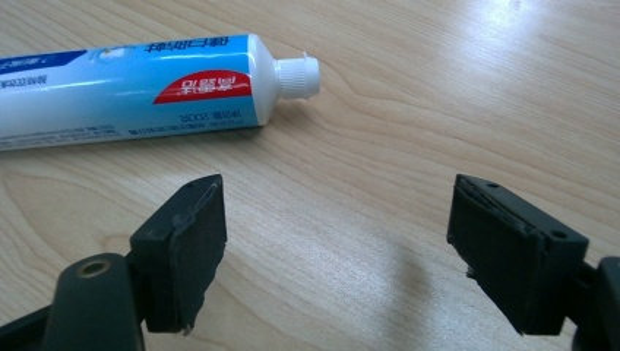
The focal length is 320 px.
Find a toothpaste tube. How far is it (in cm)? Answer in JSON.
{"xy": [203, 84], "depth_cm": 11.9}
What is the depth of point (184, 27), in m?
0.19
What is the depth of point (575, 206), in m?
0.13
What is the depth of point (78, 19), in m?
0.19
